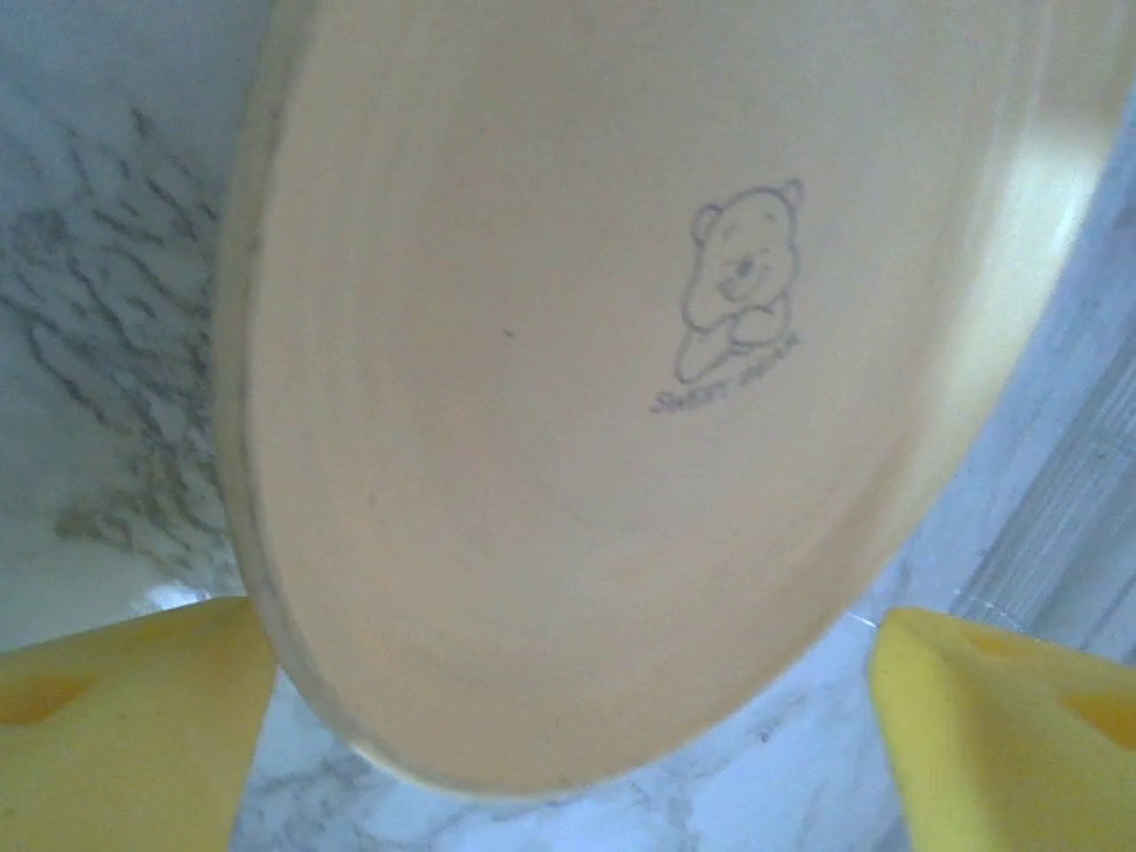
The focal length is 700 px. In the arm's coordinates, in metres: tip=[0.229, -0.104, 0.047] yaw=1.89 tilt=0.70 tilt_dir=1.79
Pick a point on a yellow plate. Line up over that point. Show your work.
Yellow plate: at (629, 309)
Spot straight below the gripper: (452, 520)
Gap right in the image ≈ 0.039 m
Gap up in the image ≈ 0.027 m
Image right, in the arm's axes = (cos(yaw), sin(yaw)) = (cos(1.89), sin(1.89)) = (-0.314, 0.949)
Image up, in the arm's axes = (-sin(yaw), cos(yaw)) = (-0.949, -0.314)
Move = gap right · image right + gap up · image up = 0.039 · (-0.314, 0.949) + 0.027 · (-0.949, -0.314) = (-0.038, 0.029) m
Target = tip + move = (0.229, -0.104) + (-0.038, 0.029) = (0.191, -0.075) m
Length of the move = √((-0.038)² + 0.029²) = 0.048 m
Lined up before moving (within 0.02 m)? 0.048 ≥ 0.02, so no
